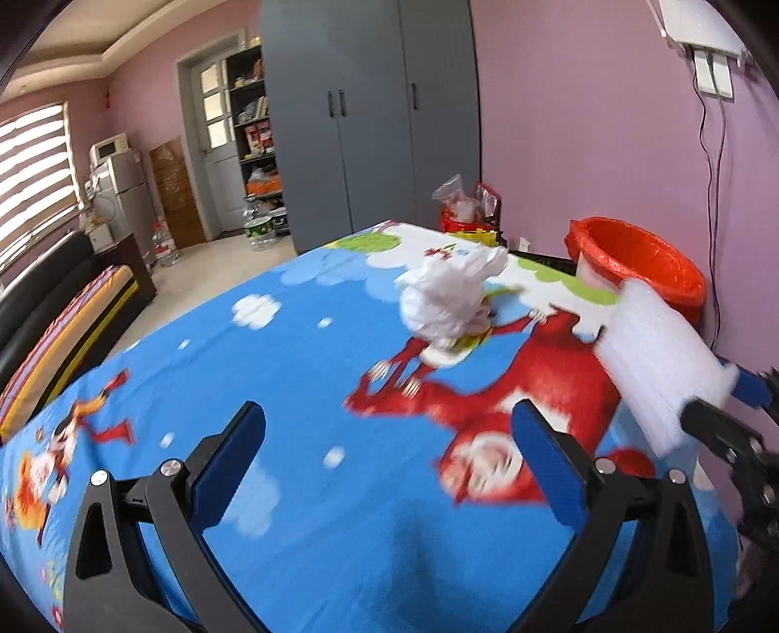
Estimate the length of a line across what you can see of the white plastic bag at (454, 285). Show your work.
Physical span ≈ 7.0 cm
Edge pixels: (448, 259), (465, 334)
Apparent span = √((465 − 448)² + (334 − 259)²) = 77 px
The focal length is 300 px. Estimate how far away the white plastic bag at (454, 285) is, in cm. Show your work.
Depth = focal length × physical span ÷ apparent span = 300 × 7.0 ÷ 77 = 27.3 cm
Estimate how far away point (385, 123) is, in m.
1.425
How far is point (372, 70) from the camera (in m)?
1.223
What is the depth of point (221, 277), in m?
1.925
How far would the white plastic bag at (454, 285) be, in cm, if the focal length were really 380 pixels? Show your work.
Depth = focal length × physical span ÷ apparent span = 380 × 7.0 ÷ 77 = 34.5 cm
